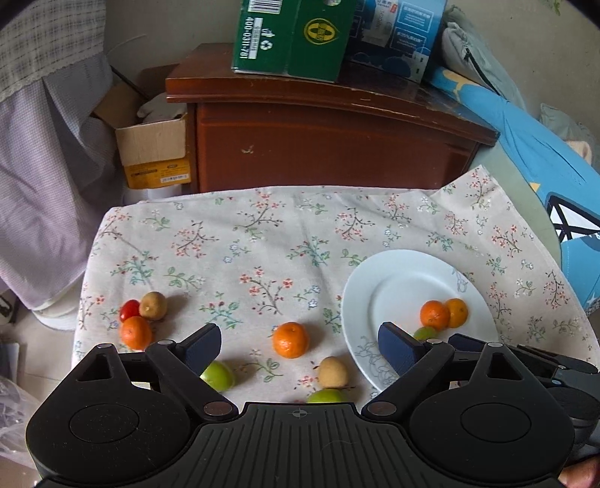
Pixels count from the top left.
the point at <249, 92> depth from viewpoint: 252 mm
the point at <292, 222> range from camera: 352 mm
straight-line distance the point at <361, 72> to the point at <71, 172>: 493 mm
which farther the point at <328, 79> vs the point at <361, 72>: The point at <361, 72>
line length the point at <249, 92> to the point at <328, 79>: 87 mm
